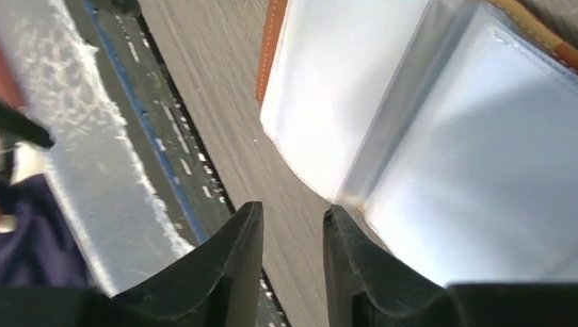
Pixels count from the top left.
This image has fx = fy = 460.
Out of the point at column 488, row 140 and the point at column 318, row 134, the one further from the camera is the point at column 318, row 134.
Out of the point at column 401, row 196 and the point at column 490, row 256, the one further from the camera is the point at column 401, row 196.
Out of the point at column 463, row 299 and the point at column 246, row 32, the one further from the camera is the point at column 246, row 32.
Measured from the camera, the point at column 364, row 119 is 162 mm away.
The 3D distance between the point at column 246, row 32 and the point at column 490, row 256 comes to 142 mm.
